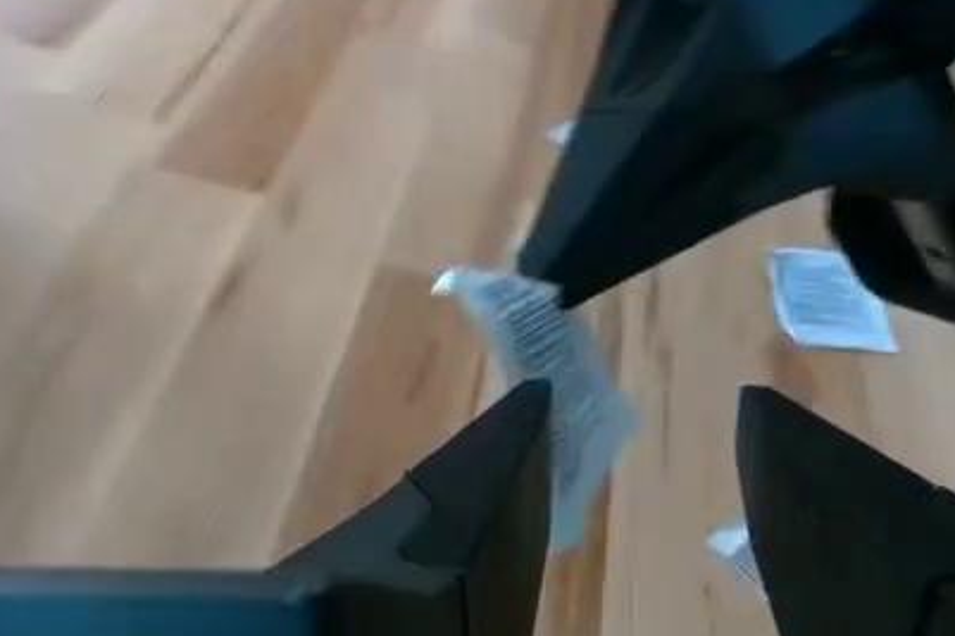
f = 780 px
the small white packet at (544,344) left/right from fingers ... left 0.02 metres
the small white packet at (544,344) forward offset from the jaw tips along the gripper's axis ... 0.03 metres
